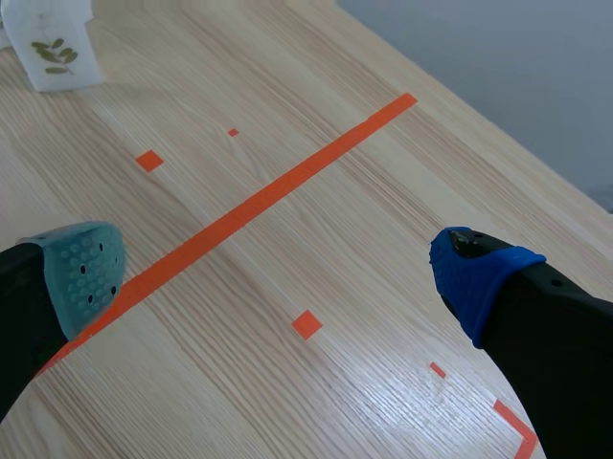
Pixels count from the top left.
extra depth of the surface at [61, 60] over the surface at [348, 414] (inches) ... 2.2
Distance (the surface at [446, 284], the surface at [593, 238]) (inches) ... 18.2
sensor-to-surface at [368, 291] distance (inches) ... 13.8
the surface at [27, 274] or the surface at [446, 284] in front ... surface at [27, 274]
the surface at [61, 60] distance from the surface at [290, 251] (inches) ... 11.2
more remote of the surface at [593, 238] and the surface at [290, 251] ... surface at [593, 238]
